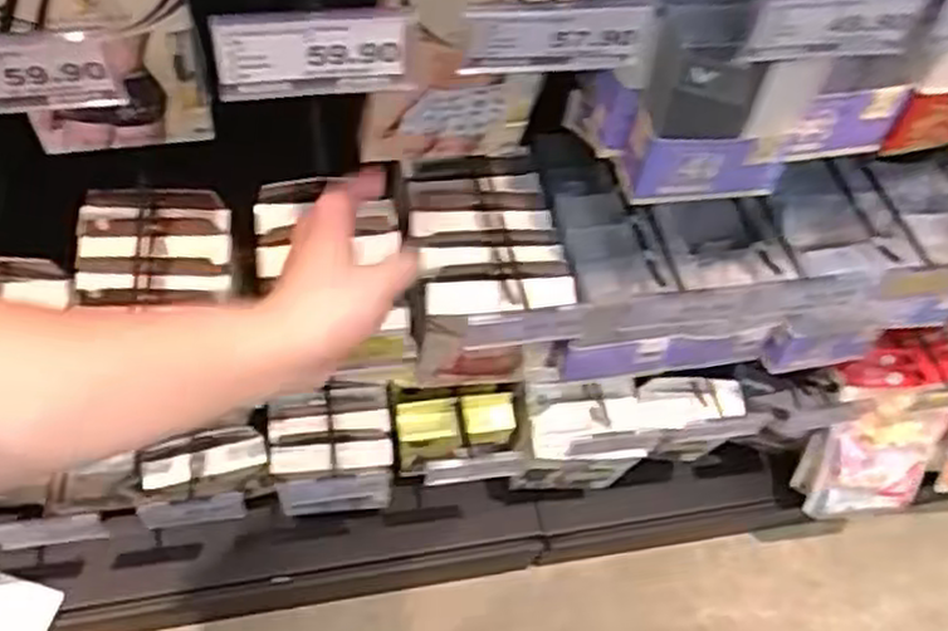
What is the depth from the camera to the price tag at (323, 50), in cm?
44.6
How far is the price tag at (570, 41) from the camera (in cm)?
47.5
